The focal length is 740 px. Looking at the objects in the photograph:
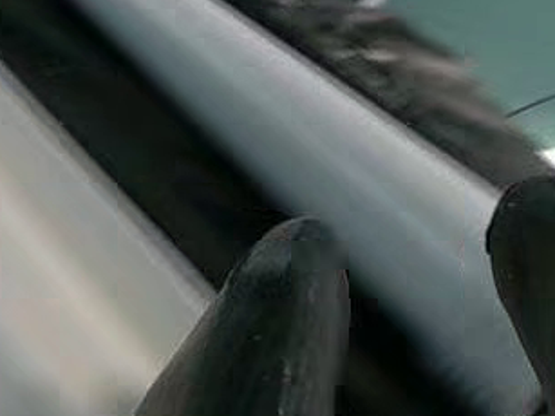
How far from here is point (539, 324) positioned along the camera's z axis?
7.8 centimetres

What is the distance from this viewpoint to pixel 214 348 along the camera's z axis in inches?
2.72

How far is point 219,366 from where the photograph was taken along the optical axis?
67 mm

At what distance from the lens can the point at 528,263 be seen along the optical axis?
3.32 inches

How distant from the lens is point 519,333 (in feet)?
0.29

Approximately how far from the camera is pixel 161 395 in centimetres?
6.8
